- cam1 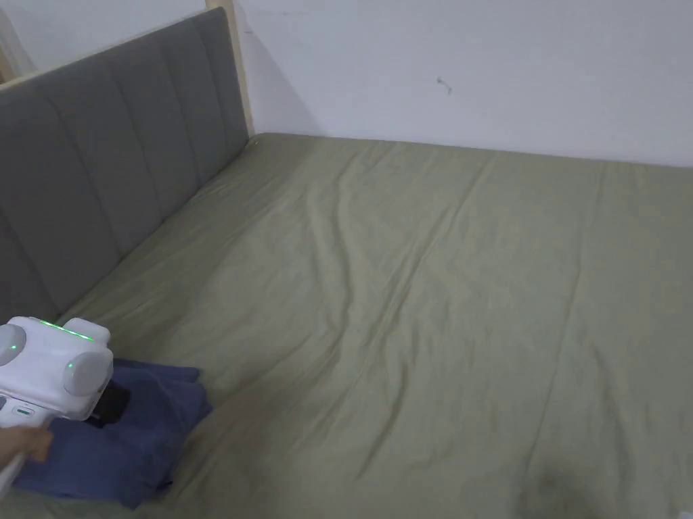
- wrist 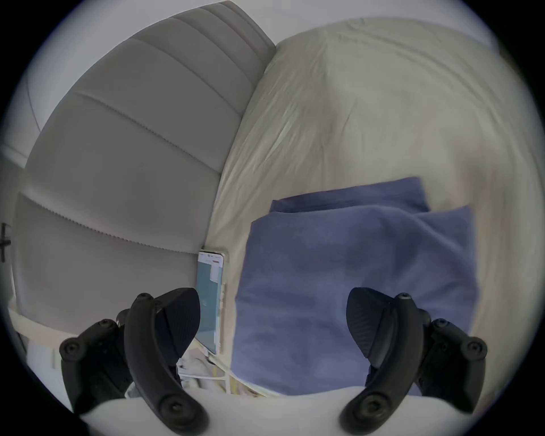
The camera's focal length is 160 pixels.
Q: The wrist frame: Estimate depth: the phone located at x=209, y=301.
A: 228 mm
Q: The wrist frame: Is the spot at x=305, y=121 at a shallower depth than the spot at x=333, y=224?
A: no
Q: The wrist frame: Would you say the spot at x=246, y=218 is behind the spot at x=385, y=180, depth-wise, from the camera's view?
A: yes
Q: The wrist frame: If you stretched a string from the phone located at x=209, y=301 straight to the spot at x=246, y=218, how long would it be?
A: 149 mm
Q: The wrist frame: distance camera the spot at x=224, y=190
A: 296 mm
